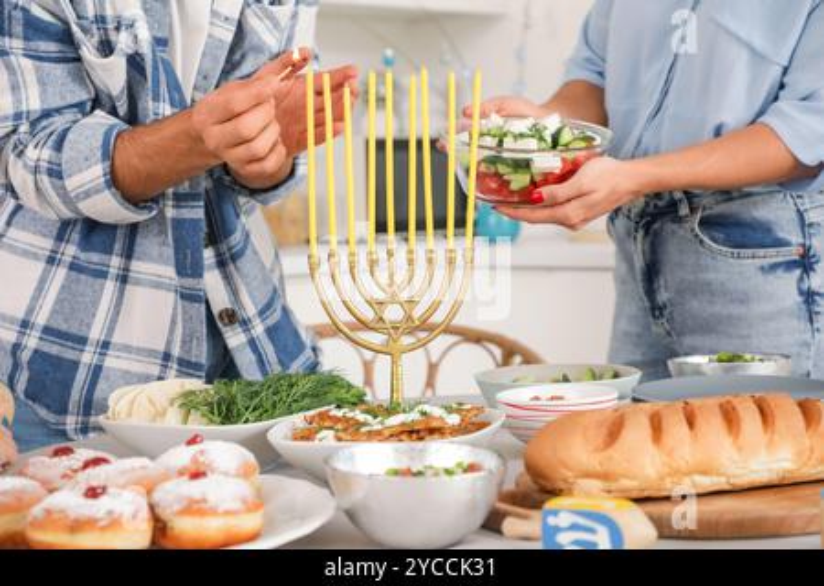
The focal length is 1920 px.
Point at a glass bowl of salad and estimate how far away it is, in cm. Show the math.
Pixel: (528, 156)
Opposite edges: (456, 171), (610, 136)
Apparent span = sqrt((610 - 456)^2 + (171 - 136)^2) = 158 px
Physical span: about 18.2 cm
Depth = focal length * physical span / apparent span = 1920 * 18.2 / 158 = 221.2 cm
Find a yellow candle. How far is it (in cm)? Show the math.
Pixel: (312, 158)
Opposite edges: (310, 68), (314, 255)
Apparent span = sqrt((314 - 310)^2 + (255 - 68)^2) = 187 px
Physical span: about 17.2 cm
Depth = focal length * physical span / apparent span = 1920 * 17.2 / 187 = 176.6 cm
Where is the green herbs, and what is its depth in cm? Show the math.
Pixel: (270, 398)
Opposite edges: (178, 405), (361, 389)
Apparent span = sqrt((361 - 178)^2 + (405 - 389)^2) = 184 px
Physical span: about 17.0 cm
Depth = focal length * physical span / apparent span = 1920 * 17.0 / 184 = 177.4 cm
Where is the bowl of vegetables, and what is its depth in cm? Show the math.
Pixel: (220, 411)
Opposite edges: (101, 423), (365, 394)
Apparent span = sqrt((365 - 101)^2 + (423 - 394)^2) = 266 px
Physical span: about 24.4 cm
Depth = focal length * physical span / apparent span = 1920 * 24.4 / 266 = 176.1 cm
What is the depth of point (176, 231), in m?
2.14
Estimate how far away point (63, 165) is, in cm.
205.2
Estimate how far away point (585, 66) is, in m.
2.64
